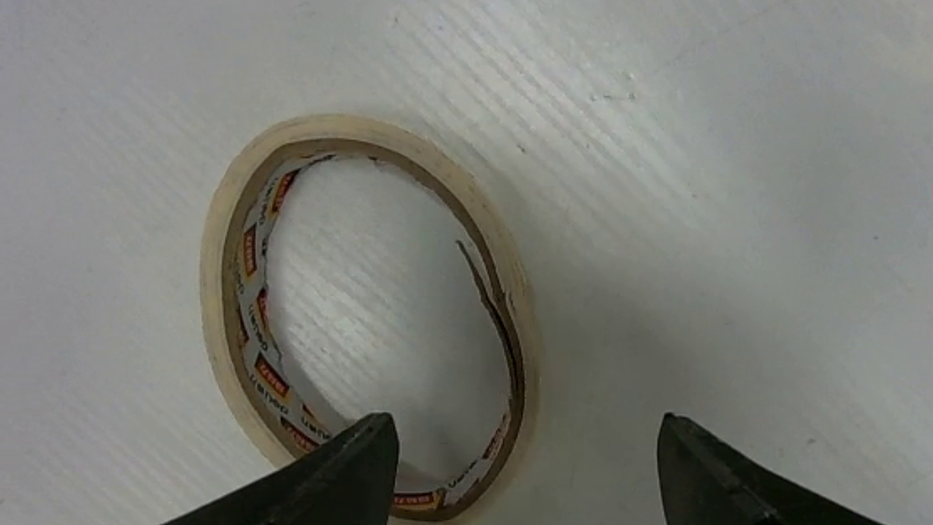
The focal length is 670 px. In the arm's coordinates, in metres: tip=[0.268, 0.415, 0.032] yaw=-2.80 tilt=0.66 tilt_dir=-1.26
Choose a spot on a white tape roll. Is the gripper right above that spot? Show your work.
White tape roll: at (273, 413)
Going straight down, the gripper lands at: (523, 400)
Offset right in the picture ≈ -0.061 m
Offset up in the picture ≈ -0.001 m
Picture right, in the arm's axes = (cos(yaw), sin(yaw)) = (cos(-2.80), sin(-2.80)) = (-0.942, -0.335)
Picture up, in the arm's axes = (-sin(yaw), cos(yaw)) = (0.335, -0.942)
Move = offset right · picture right + offset up · picture up = -0.061 · (-0.942, -0.335) + (-0.001) · (0.335, -0.942) = (0.057, 0.021) m
Goal = tip + move = (0.268, 0.415) + (0.057, 0.021) = (0.325, 0.436) m
Distance to move = √(0.057² + 0.021²) = 0.061 m
Lined up (within 0.02 m)? 0.061 ≥ 0.02, so no
